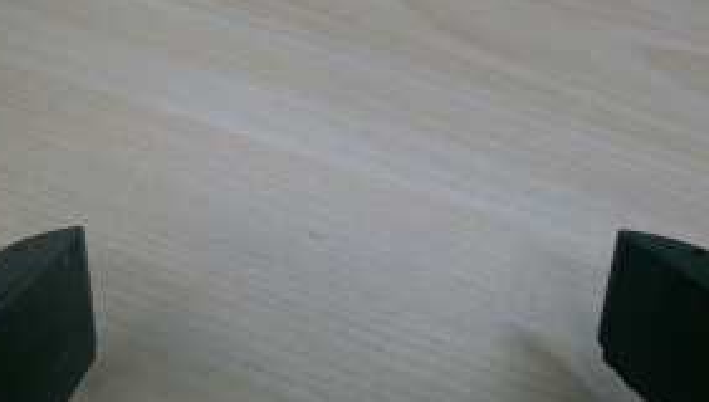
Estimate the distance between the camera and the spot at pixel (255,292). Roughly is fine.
0.11 m.

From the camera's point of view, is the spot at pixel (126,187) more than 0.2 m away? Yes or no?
No.

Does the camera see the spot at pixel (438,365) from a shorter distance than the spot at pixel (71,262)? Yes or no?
No.

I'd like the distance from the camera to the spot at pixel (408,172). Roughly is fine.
0.13 m.

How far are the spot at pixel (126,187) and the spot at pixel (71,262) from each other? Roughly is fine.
0.05 m.

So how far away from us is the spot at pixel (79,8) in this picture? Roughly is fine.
0.14 m.

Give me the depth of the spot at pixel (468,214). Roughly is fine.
0.12 m.

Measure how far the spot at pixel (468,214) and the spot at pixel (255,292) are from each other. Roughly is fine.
0.05 m.

